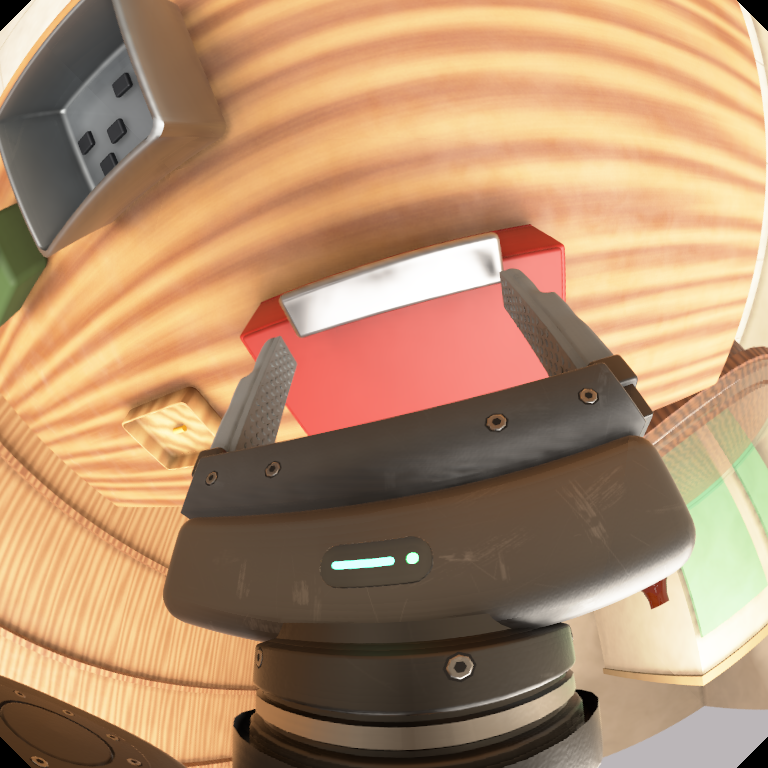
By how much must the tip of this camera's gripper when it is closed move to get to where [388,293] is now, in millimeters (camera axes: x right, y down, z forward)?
(-1, -14, 6)

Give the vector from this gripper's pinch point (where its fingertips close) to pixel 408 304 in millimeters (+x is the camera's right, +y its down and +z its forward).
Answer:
(10, -10, 11)

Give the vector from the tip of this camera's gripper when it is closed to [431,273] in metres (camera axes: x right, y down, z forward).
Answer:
(0.020, -0.023, -0.001)

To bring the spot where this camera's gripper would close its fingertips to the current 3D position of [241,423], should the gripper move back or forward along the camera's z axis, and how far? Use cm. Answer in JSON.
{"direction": "back", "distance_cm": 4.1}

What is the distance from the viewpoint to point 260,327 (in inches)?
7.63

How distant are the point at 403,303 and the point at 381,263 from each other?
0.024 m

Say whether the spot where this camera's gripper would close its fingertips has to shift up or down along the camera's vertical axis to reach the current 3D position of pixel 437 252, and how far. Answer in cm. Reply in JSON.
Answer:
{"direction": "up", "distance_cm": 3.2}

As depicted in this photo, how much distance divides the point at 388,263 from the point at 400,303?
2.3 centimetres

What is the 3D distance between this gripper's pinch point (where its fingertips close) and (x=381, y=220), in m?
0.095

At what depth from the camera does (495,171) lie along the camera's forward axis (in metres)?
0.172

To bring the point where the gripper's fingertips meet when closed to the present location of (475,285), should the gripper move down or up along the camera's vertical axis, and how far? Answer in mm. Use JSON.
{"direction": "up", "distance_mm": 19}

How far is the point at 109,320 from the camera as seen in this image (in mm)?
232

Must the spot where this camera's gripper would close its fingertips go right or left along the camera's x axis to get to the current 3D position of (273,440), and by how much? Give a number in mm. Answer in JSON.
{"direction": "left", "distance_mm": 49}

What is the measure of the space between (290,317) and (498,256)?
114 millimetres

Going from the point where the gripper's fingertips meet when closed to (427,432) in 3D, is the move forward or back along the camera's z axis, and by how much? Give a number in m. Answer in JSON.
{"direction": "back", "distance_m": 0.087}

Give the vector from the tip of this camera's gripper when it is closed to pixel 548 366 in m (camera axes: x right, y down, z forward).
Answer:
(0.056, 0.025, -0.047)

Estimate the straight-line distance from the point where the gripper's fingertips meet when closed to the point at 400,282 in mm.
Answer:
20

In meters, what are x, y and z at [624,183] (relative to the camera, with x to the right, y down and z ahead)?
(0.192, -0.160, 0.162)

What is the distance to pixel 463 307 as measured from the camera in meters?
0.181

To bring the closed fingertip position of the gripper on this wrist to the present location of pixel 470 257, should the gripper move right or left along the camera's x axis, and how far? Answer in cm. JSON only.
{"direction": "right", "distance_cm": 3.9}
